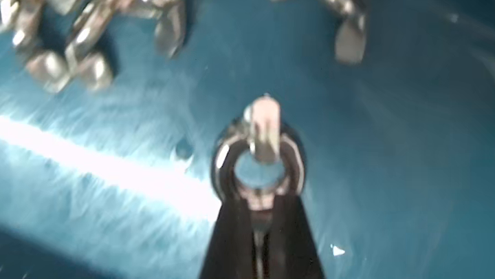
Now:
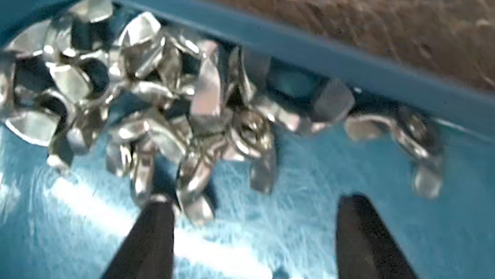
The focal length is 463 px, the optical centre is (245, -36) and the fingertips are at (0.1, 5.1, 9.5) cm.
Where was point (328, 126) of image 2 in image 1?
out of view
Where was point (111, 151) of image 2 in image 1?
out of view
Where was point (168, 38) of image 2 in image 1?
out of view
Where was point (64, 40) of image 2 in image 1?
out of view
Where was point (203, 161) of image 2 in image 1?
[97, 10]
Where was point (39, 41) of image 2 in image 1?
out of view
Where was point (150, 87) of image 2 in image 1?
out of view
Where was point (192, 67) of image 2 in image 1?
out of view
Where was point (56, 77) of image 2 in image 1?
out of view
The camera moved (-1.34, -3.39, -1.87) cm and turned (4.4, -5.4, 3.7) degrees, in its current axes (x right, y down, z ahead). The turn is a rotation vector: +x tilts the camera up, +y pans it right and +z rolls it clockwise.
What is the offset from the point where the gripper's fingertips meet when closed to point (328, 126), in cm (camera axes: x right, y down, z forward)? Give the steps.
Match in image 1: out of view, so can't triangulate
Depth by eye ≈ 14.4 cm
Right of the camera ≈ 2.6 cm
Down from the camera ≈ 4.7 cm
From the fingertips = (right, down, depth) − fingertips = (2.6, 4.7, 14.4) − (0.1, 5.1, 9.5) = (2.5, -0.4, 4.9) cm
Between the fingers? no
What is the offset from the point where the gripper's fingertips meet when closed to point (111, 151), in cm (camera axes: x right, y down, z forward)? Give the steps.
Match in image 1: out of view, so can't triangulate
Depth by eye ≈ 15.4 cm
Right of the camera ≈ -4.5 cm
Down from the camera ≈ 5.8 cm
From the fingertips = (right, down, depth) − fingertips = (-4.5, 5.8, 15.4) − (0.1, 5.1, 9.5) = (-4.6, 0.7, 5.9) cm
Between the fingers? no
